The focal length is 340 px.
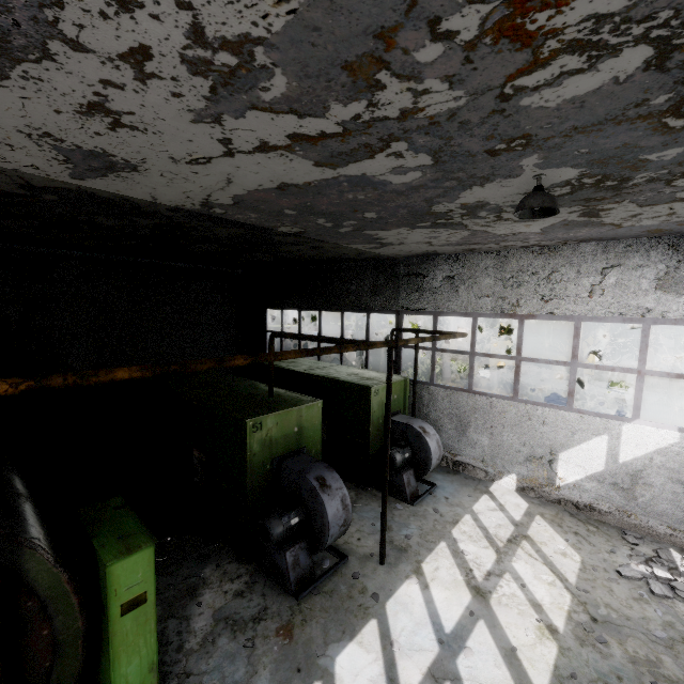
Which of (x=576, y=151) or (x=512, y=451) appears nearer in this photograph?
(x=576, y=151)

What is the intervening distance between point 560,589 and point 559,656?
59.3 inches

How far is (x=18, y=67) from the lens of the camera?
2.59m

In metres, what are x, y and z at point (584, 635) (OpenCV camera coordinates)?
(3.91, 4.73, 5.52)

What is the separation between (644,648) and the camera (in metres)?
5.33

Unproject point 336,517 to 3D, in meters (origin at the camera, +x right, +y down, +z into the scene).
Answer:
(-0.11, 3.27, 6.36)

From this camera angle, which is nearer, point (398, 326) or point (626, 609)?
point (626, 609)

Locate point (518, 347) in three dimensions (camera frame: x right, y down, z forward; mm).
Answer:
(4994, 166, 9656)

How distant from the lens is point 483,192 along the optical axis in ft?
16.7

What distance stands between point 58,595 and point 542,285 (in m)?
10.7

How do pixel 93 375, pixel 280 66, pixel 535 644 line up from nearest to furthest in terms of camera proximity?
pixel 280 66 < pixel 93 375 < pixel 535 644

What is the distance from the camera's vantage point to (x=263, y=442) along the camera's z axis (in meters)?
6.82

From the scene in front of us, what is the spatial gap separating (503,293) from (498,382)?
697 inches

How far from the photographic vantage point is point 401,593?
623cm

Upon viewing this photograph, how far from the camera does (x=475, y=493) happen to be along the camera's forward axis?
9.73 metres

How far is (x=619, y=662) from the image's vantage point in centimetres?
511

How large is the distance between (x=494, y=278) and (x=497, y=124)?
24.2ft

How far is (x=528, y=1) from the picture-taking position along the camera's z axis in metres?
1.92

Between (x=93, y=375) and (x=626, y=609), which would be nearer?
(x=93, y=375)

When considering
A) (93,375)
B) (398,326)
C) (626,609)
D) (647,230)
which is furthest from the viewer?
(398,326)

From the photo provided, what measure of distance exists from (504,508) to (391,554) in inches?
146

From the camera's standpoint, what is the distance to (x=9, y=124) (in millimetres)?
3434

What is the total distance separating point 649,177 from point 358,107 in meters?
4.02
